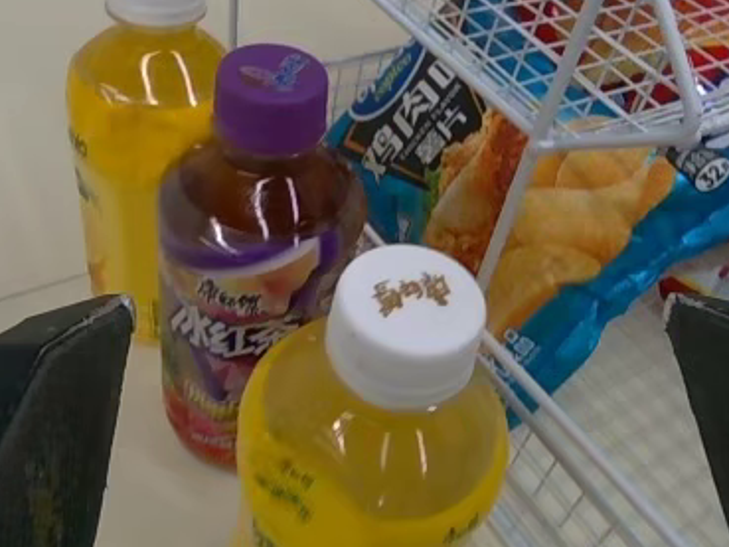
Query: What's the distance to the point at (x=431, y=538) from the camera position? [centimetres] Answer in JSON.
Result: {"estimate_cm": 16.7}
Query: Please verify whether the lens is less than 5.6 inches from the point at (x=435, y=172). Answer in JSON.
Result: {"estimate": false}
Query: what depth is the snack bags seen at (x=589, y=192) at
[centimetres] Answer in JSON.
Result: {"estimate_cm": 27.7}
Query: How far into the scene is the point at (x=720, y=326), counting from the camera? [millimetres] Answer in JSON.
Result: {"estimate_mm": 92}
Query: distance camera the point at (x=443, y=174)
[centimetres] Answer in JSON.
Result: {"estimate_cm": 30.6}
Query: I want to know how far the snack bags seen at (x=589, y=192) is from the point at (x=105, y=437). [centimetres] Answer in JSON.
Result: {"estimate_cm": 22.1}
